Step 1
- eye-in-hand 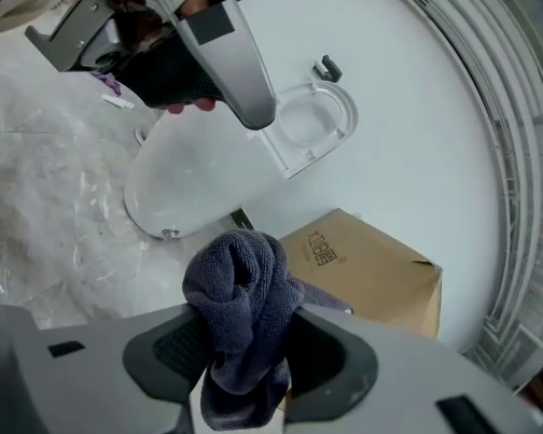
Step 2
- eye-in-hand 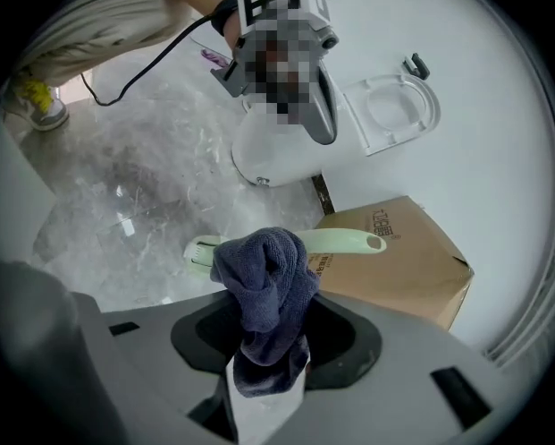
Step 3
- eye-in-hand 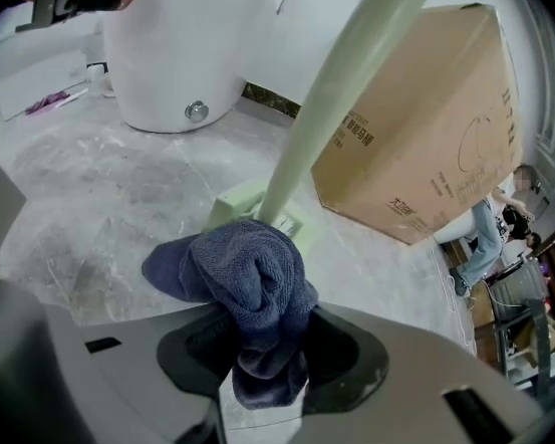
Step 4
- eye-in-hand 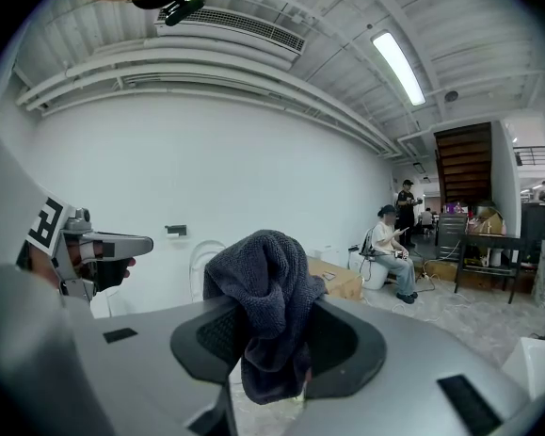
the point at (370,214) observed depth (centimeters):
243.2
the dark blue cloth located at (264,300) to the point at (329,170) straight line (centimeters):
216.0
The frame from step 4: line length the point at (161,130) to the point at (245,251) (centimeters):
163.1
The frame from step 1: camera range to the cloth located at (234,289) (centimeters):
8.2
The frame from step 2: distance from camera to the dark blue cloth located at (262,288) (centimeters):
7.7
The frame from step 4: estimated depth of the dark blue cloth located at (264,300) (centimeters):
7.9
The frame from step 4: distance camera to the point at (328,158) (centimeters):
192.9
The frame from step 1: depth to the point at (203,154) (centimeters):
28.2
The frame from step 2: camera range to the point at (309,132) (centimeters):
13.3
